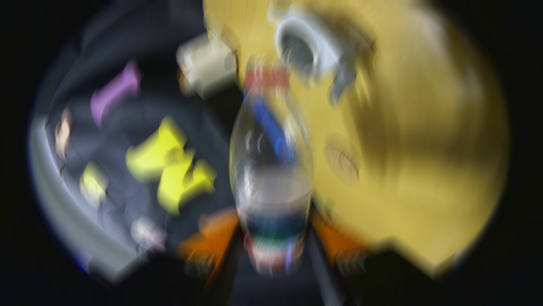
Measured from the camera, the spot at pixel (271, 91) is 9 cm away.
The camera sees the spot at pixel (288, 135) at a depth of 9 cm.
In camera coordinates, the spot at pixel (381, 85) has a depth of 13 cm.
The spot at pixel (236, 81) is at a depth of 56 cm.
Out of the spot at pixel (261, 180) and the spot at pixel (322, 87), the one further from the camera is the spot at pixel (322, 87).
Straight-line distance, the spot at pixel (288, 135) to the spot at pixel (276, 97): 3 cm.
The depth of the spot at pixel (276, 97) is 9 cm.
